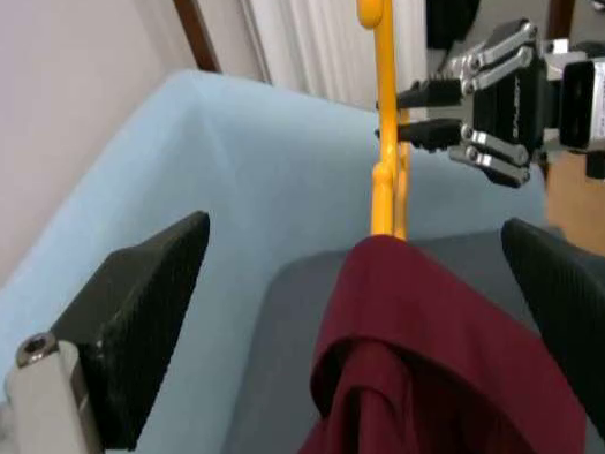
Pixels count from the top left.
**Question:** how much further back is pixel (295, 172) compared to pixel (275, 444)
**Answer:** 9.9 centimeters.

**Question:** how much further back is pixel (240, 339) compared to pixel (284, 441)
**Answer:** 11.8 centimeters.

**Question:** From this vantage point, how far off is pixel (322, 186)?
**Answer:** It's about 74.4 centimeters away.

